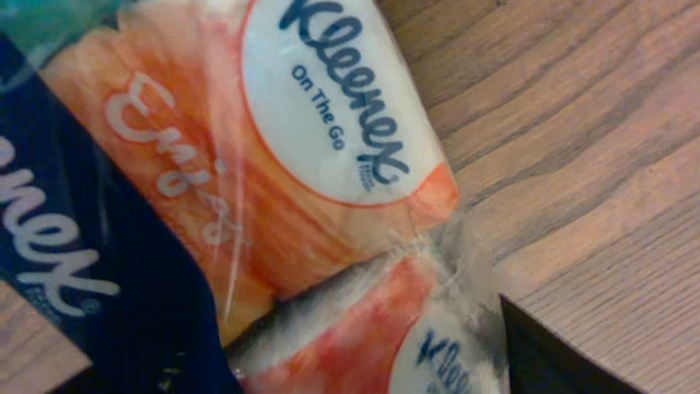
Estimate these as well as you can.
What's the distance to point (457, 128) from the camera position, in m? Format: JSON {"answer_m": 0.110}
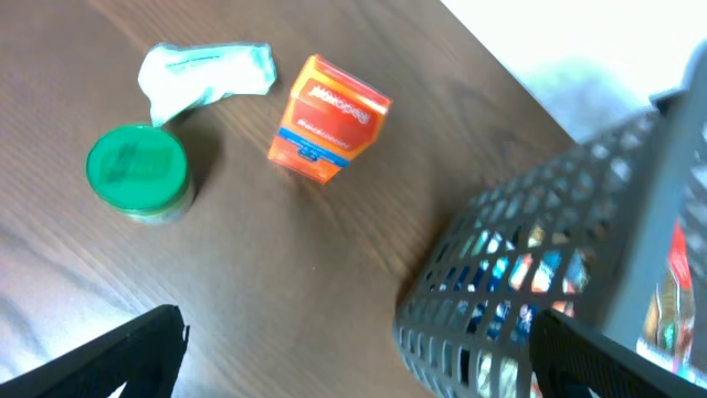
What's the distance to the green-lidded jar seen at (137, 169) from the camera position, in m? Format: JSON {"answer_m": 0.262}
